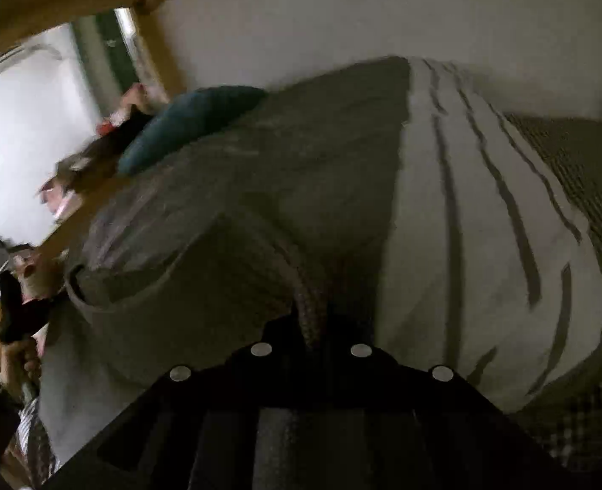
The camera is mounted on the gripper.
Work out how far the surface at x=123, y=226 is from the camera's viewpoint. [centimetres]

The depth is 40.8 cm.

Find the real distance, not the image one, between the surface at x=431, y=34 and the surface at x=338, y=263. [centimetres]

Around 75.5 cm, point to point.

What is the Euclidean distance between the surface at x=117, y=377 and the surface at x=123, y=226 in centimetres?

About 34.1 cm apart.

